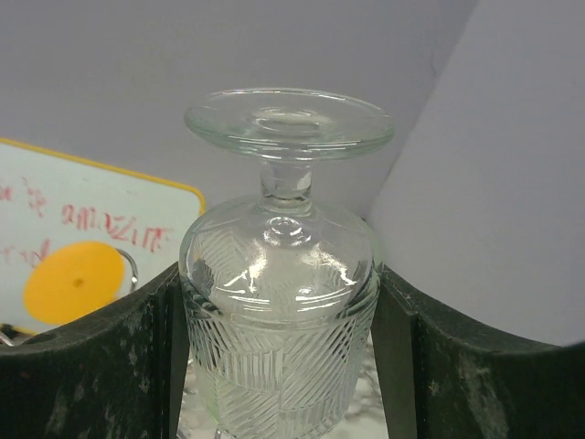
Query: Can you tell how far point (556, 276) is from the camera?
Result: 42.5 centimeters or so.
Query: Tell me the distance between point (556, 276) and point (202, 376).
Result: About 45.8 centimeters, straight-line.
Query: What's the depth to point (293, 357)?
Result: It's 10.7 centimeters away.
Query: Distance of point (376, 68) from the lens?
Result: It's 61.9 centimeters away.
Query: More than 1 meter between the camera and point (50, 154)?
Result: no
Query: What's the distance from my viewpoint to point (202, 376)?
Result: Estimated at 12.4 centimeters.
